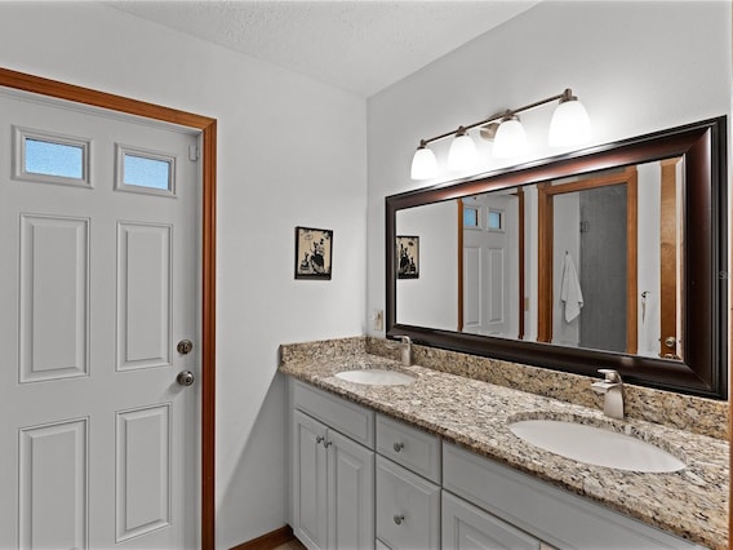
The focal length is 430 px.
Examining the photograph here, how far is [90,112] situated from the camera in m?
1.70

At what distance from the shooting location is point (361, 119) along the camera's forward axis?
2.55m

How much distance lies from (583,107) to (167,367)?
78.6 inches

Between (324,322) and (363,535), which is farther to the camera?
(324,322)

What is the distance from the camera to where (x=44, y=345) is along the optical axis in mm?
1611

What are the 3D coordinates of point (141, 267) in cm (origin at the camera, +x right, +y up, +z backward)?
(-98, 3, -182)

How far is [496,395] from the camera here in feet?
5.48

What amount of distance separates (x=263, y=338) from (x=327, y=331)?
38 centimetres

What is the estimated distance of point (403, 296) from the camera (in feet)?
7.68

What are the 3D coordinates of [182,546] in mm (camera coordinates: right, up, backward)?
(-848, -1251, -1935)

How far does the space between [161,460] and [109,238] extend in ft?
3.31

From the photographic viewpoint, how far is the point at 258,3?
5.54ft

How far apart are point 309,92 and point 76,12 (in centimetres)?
107

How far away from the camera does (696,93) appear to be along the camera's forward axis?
1323mm

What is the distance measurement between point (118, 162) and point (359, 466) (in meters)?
1.61

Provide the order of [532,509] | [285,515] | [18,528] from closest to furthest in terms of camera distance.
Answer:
[532,509]
[18,528]
[285,515]

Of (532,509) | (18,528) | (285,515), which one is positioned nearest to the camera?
(532,509)

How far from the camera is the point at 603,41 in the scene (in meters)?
1.52

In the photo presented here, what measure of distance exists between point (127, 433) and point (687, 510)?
6.29ft

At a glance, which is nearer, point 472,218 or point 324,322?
point 472,218

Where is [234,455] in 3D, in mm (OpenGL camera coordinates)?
(-641, -870, -2040)

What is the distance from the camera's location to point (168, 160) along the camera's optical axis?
75.2 inches
